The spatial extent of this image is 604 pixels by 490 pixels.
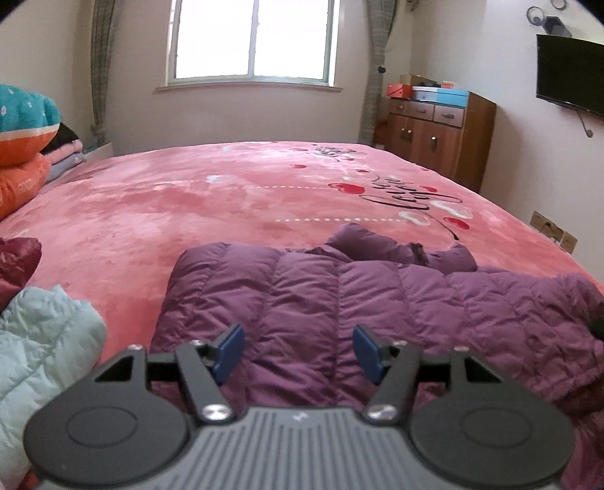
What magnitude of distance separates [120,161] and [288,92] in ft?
4.87

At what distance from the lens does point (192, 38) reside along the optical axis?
1580 millimetres

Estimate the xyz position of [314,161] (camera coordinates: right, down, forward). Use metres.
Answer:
(0.046, -0.332, 0.858)

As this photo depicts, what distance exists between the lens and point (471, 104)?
1162 millimetres

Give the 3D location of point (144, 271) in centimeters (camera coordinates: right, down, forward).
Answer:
(-19.7, 0.9, 31.7)

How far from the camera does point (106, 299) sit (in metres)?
0.27

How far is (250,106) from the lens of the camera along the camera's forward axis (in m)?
1.92

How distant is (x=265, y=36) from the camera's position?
5.584 feet

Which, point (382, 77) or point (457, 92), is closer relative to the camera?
point (457, 92)

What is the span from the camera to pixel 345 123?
2.10 meters

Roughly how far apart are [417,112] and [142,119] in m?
2.06

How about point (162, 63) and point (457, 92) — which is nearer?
point (457, 92)

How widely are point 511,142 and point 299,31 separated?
1.81 m

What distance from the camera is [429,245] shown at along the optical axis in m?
0.41

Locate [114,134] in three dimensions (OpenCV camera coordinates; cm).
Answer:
(-152.3, -106.8, 175.0)

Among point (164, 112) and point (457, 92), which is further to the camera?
point (164, 112)

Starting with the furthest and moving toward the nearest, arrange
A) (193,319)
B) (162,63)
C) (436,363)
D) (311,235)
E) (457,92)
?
(162,63), (457,92), (311,235), (193,319), (436,363)

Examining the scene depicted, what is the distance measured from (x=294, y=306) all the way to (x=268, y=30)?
243.8cm

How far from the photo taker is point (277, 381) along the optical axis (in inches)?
5.83

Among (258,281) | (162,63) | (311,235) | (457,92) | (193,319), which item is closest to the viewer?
(193,319)

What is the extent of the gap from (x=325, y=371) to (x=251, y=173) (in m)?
0.62

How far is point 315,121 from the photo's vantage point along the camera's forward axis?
2.06m

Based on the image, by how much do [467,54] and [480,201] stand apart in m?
1.55
